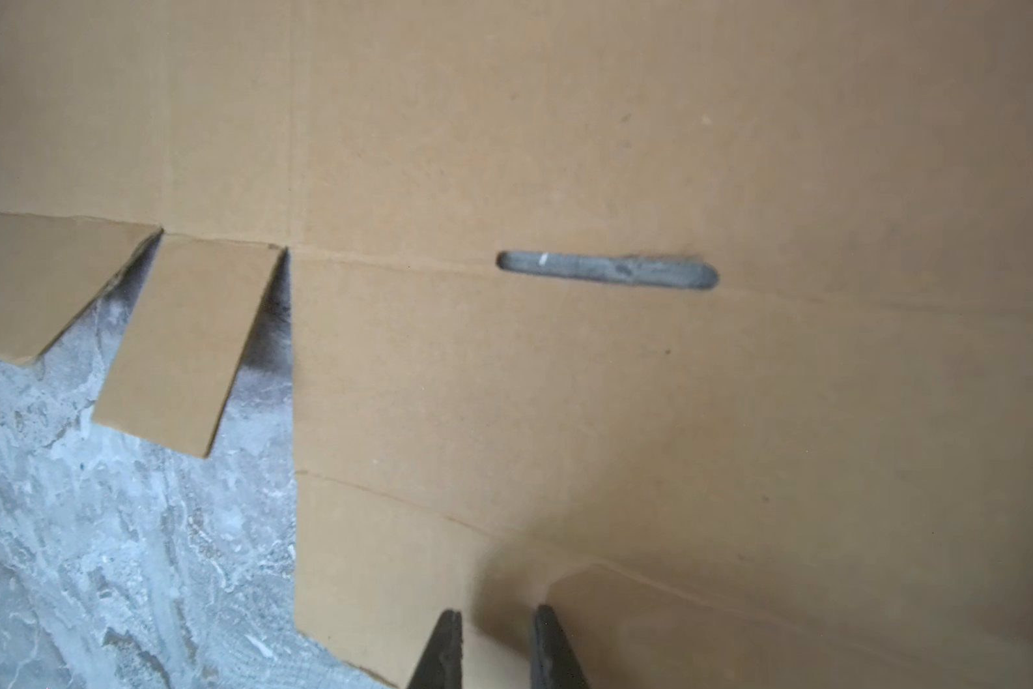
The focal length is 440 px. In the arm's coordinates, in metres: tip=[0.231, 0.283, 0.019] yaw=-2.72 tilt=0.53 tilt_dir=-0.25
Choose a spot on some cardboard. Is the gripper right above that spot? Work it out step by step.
Cardboard: at (176, 362)
Spot straight below the gripper: (502, 614)
Error right in the image ~ -0.085 m
Error up in the image ~ 0.052 m
Image right, in the arm's axes = (cos(yaw), sin(yaw)) = (cos(-2.72), sin(-2.72)) = (-0.912, -0.409)
Image up, in the arm's axes = (-sin(yaw), cos(yaw)) = (0.409, -0.912)
Move = error right * image right + error up * image up = -0.085 * (-0.912, -0.409) + 0.052 * (0.409, -0.912) = (0.099, -0.013) m
Target = tip + move = (0.231, 0.283) + (0.099, -0.013) = (0.330, 0.270) m
Distance to move = sqrt(0.099**2 + (-0.013)**2) = 0.100 m
Lined up (within 0.02 m)? 0.100 >= 0.02, so no
